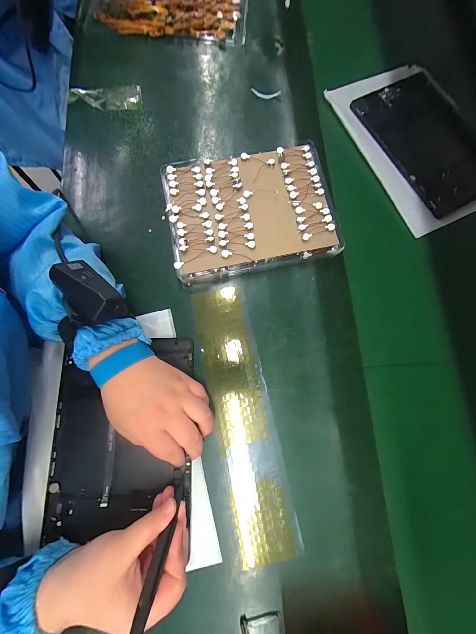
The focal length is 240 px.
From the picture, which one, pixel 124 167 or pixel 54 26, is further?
pixel 54 26

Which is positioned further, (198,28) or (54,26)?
(54,26)

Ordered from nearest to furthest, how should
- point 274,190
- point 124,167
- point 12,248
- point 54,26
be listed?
1. point 12,248
2. point 274,190
3. point 124,167
4. point 54,26

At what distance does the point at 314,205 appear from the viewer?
0.311 meters

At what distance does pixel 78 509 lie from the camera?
0.258 metres

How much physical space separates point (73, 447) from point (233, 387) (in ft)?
0.636

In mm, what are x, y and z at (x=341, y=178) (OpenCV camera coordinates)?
(181, -242, 419)

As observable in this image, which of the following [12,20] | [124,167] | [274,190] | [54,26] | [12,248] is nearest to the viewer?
[12,248]

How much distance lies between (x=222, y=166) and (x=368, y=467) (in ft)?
1.354

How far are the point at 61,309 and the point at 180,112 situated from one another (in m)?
0.360

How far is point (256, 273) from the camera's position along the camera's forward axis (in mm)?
321

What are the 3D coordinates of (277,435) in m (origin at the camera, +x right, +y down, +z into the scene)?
(0.046, 0.140, 0.281)

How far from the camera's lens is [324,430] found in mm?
283

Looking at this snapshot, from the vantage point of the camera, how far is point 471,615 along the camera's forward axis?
0.295 m

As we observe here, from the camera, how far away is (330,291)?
315 millimetres

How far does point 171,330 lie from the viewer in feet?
0.997

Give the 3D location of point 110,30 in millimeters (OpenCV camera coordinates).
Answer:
(-220, -493, 412)

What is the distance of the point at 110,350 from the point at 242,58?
1.550 feet

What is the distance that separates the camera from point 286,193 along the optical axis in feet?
1.028

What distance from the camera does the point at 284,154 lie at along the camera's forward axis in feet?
1.059

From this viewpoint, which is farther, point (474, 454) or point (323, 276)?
point (474, 454)

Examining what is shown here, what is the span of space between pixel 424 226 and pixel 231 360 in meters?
0.338

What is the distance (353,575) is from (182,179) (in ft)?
1.644
